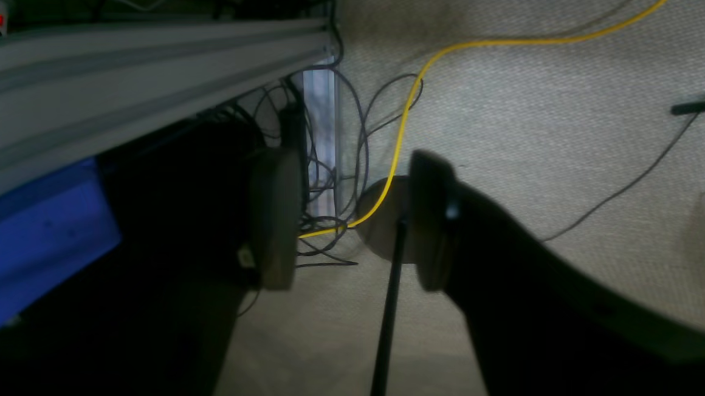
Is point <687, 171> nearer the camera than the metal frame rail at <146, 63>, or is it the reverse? The metal frame rail at <146, 63>, I think.
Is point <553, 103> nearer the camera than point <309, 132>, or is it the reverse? Point <553, 103>, I think.
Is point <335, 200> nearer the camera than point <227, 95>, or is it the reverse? Point <227, 95>, I think.
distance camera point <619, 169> 63.4 centimeters or so.
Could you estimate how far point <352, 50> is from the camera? Approximately 63.3 centimeters.
